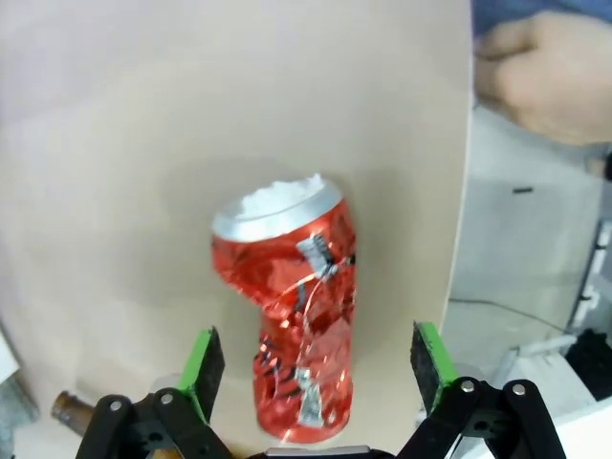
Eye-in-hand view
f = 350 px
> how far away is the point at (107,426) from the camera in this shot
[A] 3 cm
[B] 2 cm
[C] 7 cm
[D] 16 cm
C
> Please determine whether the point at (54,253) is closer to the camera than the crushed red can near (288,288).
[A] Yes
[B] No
B
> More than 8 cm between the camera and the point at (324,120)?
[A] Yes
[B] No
A
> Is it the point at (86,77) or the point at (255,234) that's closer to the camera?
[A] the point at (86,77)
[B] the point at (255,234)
B
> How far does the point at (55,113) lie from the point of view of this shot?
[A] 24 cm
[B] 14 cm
B
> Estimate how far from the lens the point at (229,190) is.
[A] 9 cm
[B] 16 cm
B
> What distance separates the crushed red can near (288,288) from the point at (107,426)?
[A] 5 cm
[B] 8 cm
B
